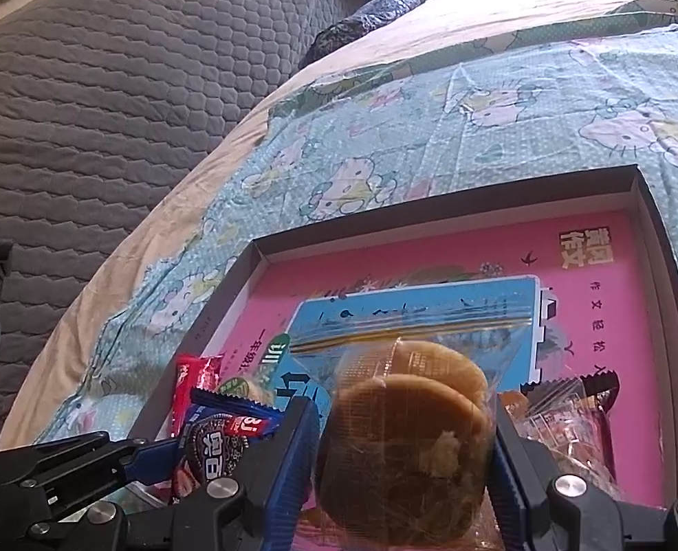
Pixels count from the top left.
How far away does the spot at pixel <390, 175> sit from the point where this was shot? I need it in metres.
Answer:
Around 0.39 m.
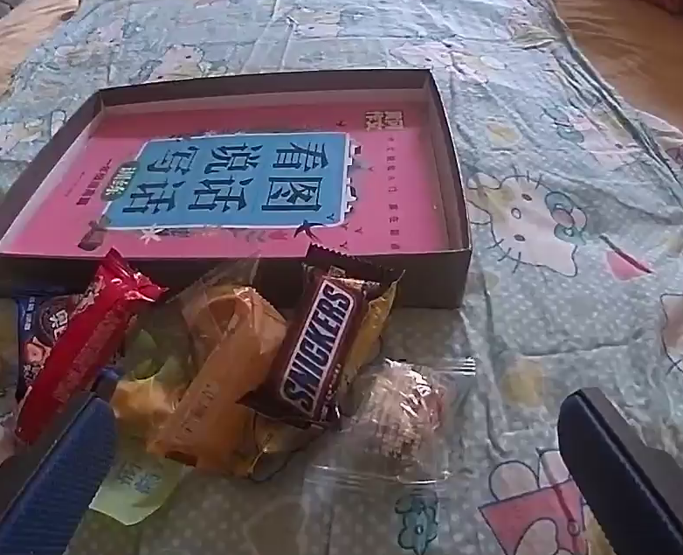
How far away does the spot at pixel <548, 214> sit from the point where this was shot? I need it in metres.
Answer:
Around 0.34 m.
